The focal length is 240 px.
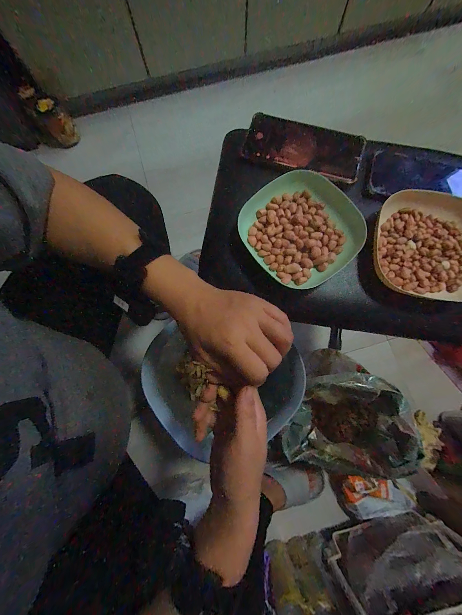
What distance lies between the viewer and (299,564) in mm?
594

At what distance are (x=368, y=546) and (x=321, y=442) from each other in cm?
30.5

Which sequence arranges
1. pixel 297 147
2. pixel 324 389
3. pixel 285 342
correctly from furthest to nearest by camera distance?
pixel 324 389, pixel 297 147, pixel 285 342

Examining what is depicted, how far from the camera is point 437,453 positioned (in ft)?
2.158

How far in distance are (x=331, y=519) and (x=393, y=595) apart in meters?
0.217

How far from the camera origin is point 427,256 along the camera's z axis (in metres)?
0.308

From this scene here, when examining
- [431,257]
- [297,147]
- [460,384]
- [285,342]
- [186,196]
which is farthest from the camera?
[186,196]

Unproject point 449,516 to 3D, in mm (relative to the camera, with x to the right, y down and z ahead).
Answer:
(503, 481, 562)

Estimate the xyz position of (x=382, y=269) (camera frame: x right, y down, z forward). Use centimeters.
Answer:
(19.2, -4.8, 30.9)

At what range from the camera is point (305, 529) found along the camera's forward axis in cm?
67.4

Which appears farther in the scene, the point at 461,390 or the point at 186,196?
the point at 186,196

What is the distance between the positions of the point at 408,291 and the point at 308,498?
616 millimetres

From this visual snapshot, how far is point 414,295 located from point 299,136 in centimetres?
26.4

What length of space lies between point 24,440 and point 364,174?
468 millimetres

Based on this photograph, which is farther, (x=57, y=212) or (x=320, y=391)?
(x=320, y=391)

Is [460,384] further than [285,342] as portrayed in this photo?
Yes

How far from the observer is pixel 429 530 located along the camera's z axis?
0.546 m

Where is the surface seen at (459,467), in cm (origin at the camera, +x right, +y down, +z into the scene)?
(56.5, 39.6, 60.2)

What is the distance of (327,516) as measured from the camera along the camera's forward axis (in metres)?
0.676

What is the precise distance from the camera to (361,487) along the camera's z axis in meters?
0.603

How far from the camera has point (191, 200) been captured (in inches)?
39.47

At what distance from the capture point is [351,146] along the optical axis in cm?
33.5

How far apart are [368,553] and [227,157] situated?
33.62 inches
